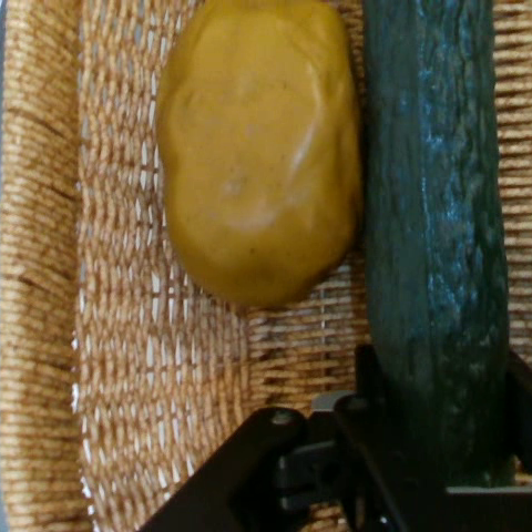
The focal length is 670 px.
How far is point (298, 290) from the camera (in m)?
0.19
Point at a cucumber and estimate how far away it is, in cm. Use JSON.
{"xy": [432, 221], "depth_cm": 15.3}
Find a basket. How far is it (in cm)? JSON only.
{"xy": [123, 367], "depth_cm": 19.9}
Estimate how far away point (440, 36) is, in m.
0.16
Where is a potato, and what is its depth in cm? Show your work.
Pixel: (257, 155)
Edge pixels: (161, 157), (359, 149)
Apparent size = √((359 - 161)² + (157 - 149)²) = 198 px
Real size ≈ 5.3 cm
Depth = focal length × real size / apparent size = 670 × 5.3 / 198 = 17.9 cm
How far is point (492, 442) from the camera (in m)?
0.15
